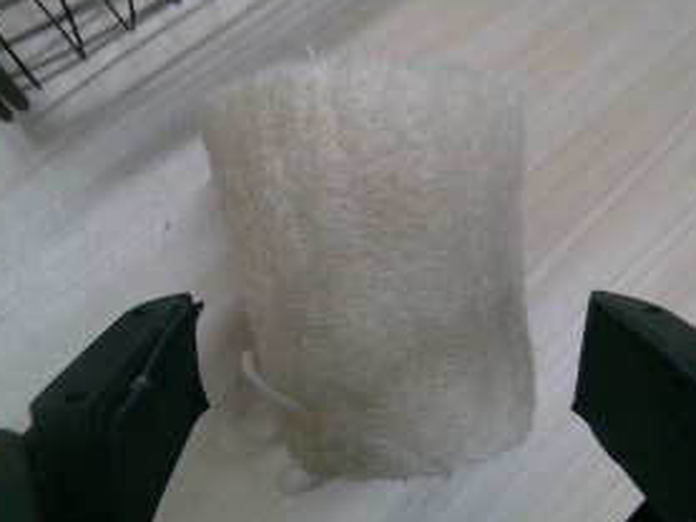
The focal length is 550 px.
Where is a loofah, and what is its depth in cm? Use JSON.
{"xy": [365, 146], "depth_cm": 8.8}
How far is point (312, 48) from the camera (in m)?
0.150
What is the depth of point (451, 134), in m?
0.091
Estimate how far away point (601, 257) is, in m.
0.175
